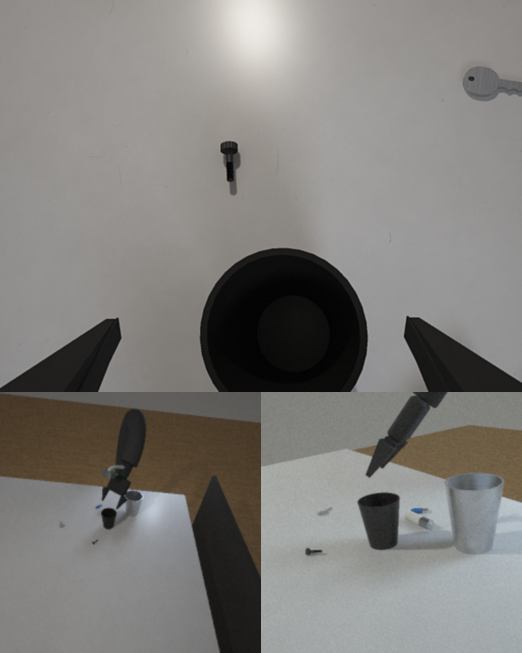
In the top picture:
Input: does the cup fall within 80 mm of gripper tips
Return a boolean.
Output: false
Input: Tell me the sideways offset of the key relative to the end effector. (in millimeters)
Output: right by 151 mm
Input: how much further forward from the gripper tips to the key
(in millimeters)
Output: ~179 mm
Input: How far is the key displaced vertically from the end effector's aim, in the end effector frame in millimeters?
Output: up by 58 mm
